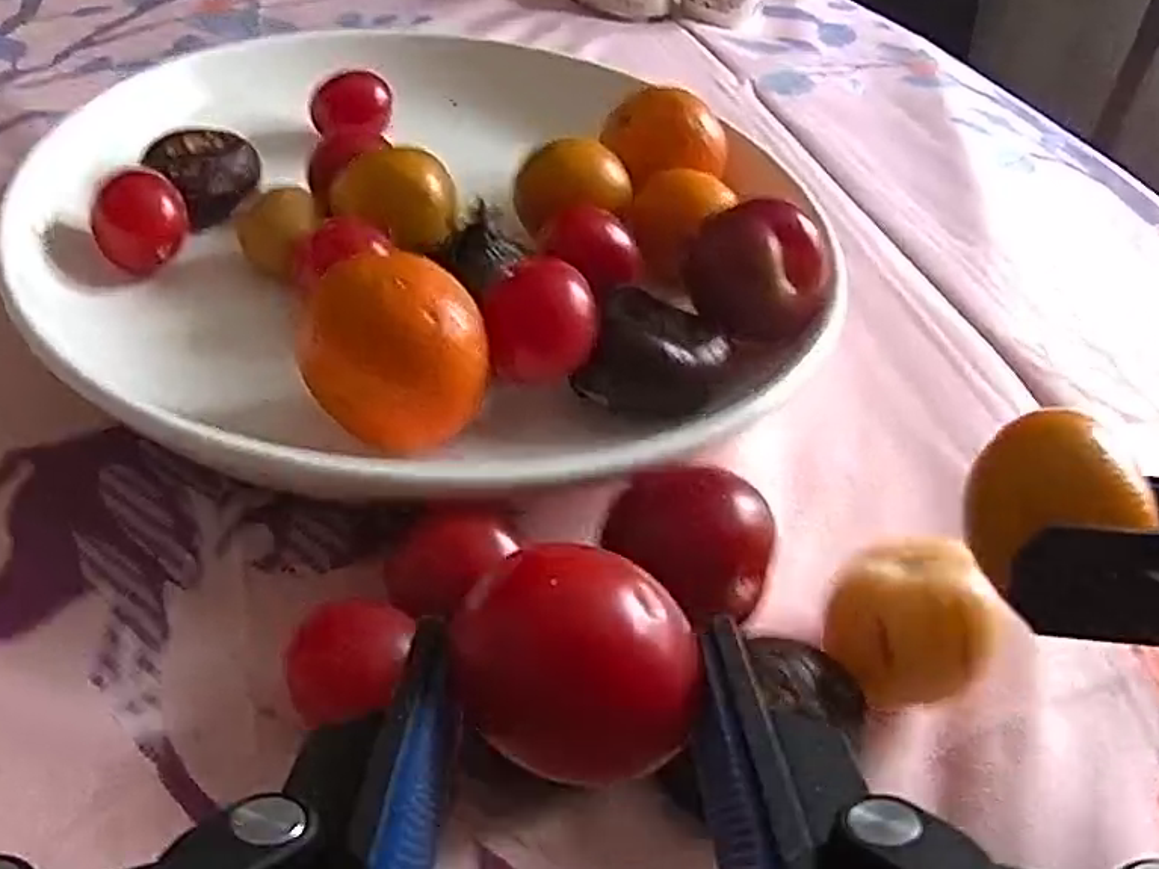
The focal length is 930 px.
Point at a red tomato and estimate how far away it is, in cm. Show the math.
Location: (571, 655)
Edge pixels: (452, 664), (698, 664)
Apparent size = 698 - 452 = 246 px
Physical size: about 3.0 cm
Depth = focal length * physical size / apparent size = 930 * 3.0 / 246 = 11.3 cm
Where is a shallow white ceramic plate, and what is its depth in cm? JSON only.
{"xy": [186, 355], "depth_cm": 23.5}
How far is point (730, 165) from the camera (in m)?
0.328
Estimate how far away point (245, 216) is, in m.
0.256
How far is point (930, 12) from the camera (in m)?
1.451
